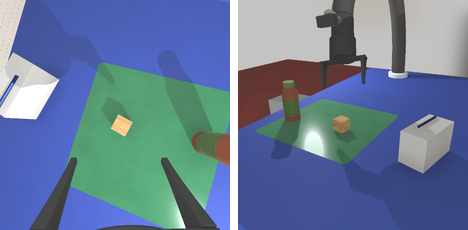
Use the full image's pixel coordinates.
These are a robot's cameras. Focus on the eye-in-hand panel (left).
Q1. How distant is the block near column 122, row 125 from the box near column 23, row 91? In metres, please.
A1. 0.193

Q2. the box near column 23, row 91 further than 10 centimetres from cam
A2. Yes.

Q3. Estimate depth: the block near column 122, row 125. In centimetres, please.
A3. 21.5

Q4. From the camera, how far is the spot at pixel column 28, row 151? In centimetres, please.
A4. 27.6

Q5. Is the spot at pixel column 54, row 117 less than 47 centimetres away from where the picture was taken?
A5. Yes.

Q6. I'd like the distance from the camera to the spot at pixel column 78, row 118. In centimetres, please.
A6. 26.3

